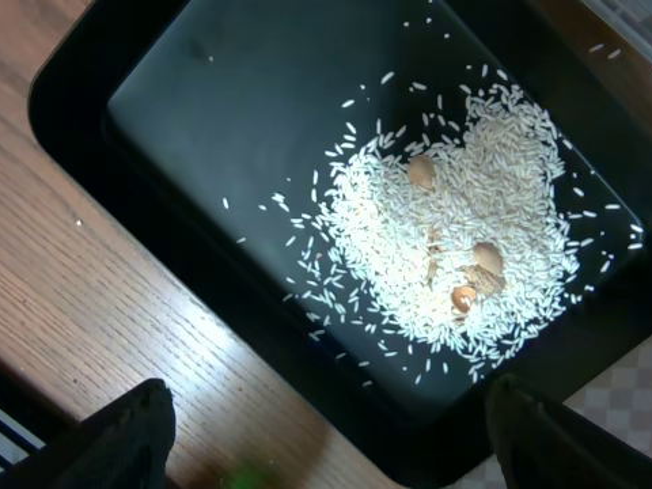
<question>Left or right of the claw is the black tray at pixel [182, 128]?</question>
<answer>left</answer>
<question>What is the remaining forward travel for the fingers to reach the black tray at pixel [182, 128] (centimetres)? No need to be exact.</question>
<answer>16</answer>
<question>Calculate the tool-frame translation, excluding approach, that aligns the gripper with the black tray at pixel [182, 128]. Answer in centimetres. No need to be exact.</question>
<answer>7 left and 3 up</answer>
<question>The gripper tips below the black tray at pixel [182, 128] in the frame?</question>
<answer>yes</answer>
